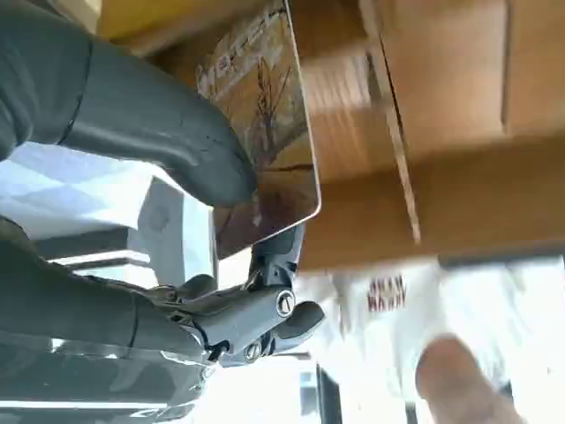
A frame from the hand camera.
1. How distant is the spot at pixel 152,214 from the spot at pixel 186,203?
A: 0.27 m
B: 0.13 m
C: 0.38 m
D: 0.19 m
B: 0.13 m
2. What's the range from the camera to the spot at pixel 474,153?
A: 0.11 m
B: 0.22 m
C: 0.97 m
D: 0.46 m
B: 0.22 m
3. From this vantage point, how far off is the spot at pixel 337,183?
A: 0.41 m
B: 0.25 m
B: 0.25 m
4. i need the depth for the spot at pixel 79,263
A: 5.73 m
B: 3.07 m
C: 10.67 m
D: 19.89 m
B: 3.07 m
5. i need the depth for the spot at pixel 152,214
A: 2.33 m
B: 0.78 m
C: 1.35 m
C: 1.35 m
